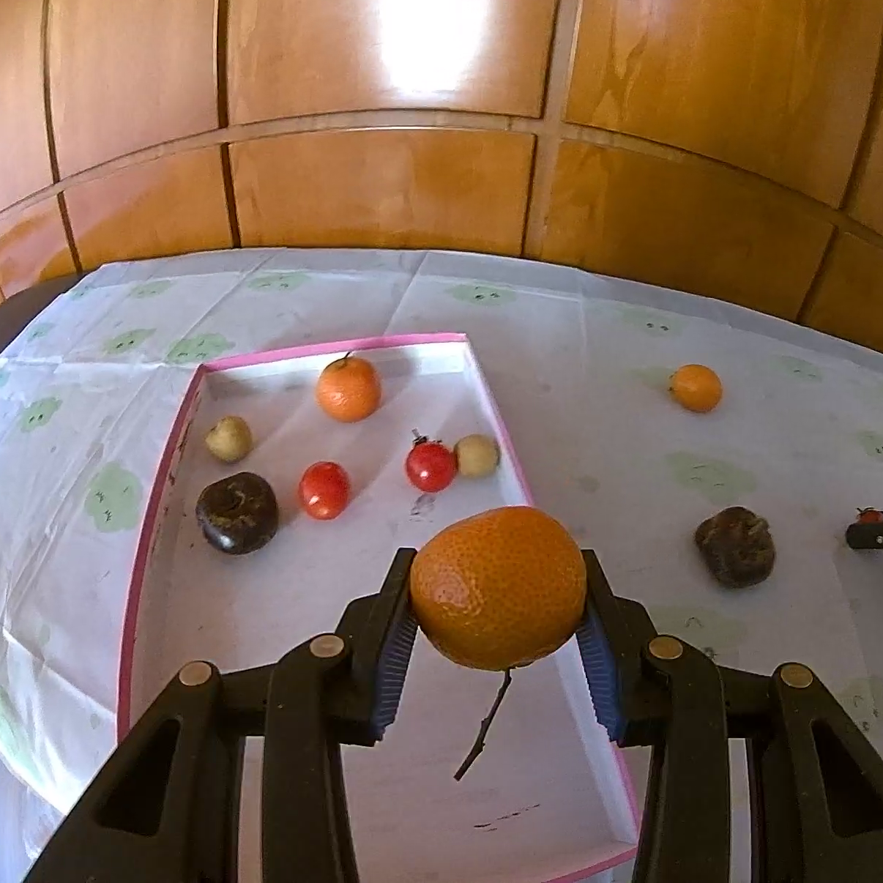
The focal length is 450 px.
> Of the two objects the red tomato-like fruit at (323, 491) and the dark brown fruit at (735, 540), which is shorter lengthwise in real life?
the red tomato-like fruit
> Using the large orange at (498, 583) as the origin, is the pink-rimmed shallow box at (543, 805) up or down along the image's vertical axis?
down
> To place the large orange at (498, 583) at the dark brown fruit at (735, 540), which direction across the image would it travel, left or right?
right
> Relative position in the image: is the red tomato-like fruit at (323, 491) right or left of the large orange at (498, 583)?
left
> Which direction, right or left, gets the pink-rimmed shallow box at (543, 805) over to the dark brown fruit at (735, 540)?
right
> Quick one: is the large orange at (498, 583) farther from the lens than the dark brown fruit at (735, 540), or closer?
closer
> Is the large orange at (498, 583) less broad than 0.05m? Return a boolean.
true
